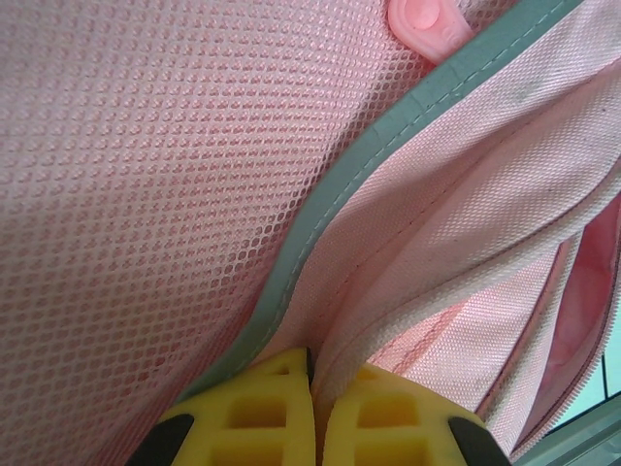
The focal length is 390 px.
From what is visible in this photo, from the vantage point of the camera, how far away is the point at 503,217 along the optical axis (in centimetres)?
8.7

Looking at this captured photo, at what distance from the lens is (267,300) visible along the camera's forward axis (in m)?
0.088

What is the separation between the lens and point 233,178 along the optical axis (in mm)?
85

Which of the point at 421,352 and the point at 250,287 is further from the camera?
the point at 421,352

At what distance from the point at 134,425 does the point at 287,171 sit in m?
0.064

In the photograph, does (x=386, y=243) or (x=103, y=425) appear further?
(x=386, y=243)

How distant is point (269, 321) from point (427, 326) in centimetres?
4.9

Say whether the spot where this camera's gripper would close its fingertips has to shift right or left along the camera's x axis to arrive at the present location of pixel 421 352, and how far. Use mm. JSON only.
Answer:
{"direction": "right", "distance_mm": 31}

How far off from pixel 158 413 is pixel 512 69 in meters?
0.116

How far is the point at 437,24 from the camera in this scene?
9.5 centimetres

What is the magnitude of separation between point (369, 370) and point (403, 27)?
80 millimetres

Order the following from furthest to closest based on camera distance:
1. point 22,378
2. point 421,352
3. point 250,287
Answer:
1. point 421,352
2. point 250,287
3. point 22,378

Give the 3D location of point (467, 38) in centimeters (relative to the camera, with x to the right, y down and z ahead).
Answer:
(4.1, -5.1, 9.8)

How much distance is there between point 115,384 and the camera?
7.7 centimetres

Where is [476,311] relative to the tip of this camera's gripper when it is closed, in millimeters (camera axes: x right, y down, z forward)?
(49, -11, 21)

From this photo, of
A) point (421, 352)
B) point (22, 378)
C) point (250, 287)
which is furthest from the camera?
point (421, 352)

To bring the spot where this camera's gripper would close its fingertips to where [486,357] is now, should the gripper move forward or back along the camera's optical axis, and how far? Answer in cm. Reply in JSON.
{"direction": "forward", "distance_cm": 2.3}

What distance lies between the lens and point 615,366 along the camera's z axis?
29.3 cm

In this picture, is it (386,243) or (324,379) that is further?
(386,243)

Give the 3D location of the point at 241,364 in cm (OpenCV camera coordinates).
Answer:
(-1.5, 2.8, 8.4)

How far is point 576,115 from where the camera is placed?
0.097 meters

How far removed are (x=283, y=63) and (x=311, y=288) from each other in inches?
2.04

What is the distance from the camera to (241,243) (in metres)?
0.088

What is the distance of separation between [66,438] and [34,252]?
37 mm

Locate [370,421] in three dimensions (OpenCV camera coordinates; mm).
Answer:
(12, 35, 71)

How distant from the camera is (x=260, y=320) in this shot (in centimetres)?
8.7

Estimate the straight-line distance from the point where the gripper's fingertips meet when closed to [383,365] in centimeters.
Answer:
2.3
